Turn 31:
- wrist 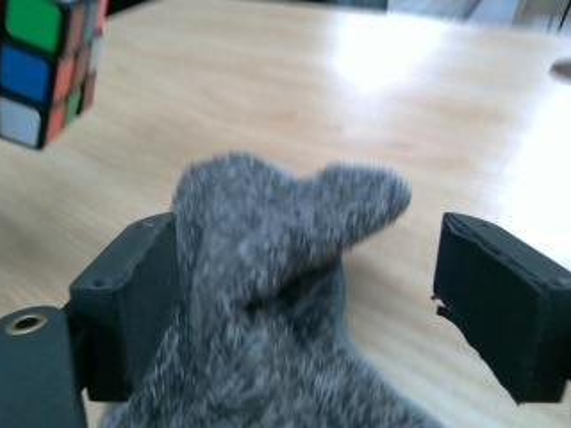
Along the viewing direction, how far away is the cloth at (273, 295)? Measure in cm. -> 13.6 centimetres
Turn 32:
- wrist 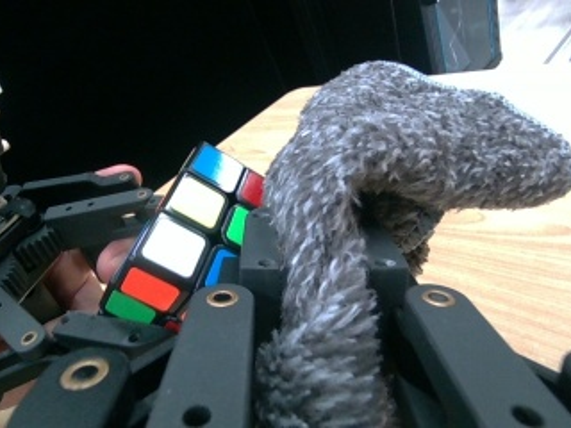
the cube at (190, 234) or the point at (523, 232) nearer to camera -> the cube at (190, 234)
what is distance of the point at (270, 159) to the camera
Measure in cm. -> 47.9 centimetres
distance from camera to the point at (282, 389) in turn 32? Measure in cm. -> 6.7 centimetres
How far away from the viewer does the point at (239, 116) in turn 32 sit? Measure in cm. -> 131.7 centimetres
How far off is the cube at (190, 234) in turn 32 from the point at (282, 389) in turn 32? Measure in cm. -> 7.9 centimetres
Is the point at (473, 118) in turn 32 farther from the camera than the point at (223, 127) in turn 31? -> no
